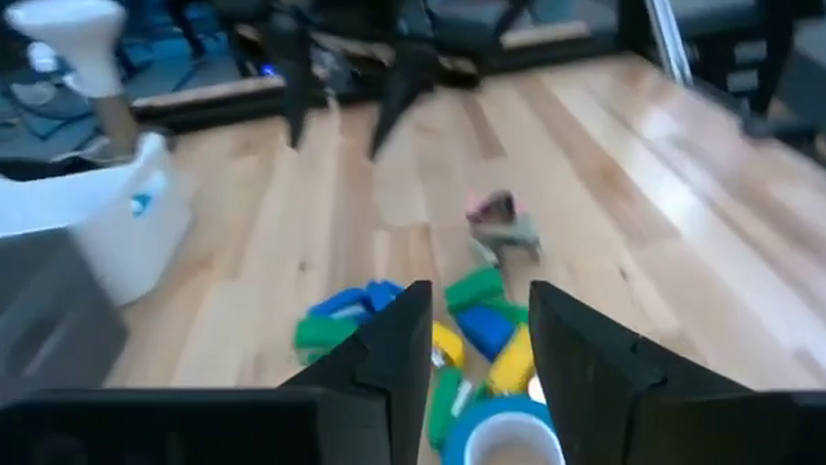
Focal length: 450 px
> how much sideways and how much vertical for the gripper to target the tape roll located at (502, 431)
To point right at the tape roll located at (502, 431), I need to shift 0.7 in to the right and 4.2 in down.
> The tape roll located at (502, 431): still ahead of the fingertips after they advance 6 in in the direction they face?
No
